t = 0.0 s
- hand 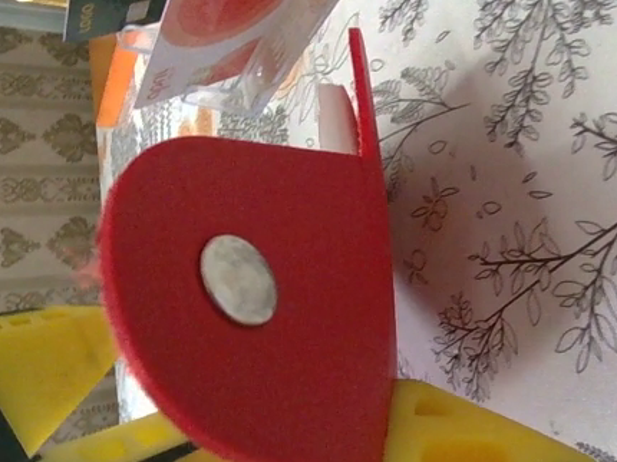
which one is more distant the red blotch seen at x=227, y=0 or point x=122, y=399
point x=122, y=399

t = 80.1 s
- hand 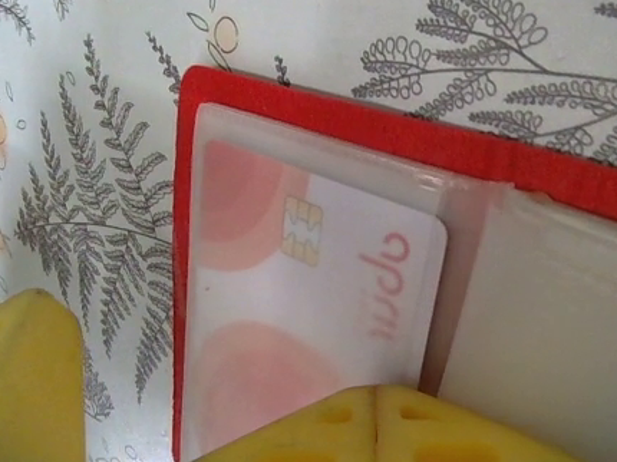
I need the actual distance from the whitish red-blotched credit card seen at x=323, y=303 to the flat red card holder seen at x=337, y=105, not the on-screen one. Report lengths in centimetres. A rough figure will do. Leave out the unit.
3

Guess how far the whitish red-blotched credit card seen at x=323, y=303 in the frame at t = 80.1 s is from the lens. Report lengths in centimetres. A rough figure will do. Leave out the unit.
10

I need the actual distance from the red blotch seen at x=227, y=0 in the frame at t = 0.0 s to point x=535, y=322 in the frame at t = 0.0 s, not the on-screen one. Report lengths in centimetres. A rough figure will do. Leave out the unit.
14

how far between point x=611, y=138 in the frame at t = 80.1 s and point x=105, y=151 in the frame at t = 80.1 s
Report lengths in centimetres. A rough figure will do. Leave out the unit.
13

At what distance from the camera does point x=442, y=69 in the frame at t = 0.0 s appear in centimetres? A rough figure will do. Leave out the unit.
13

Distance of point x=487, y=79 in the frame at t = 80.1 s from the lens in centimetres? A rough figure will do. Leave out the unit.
8

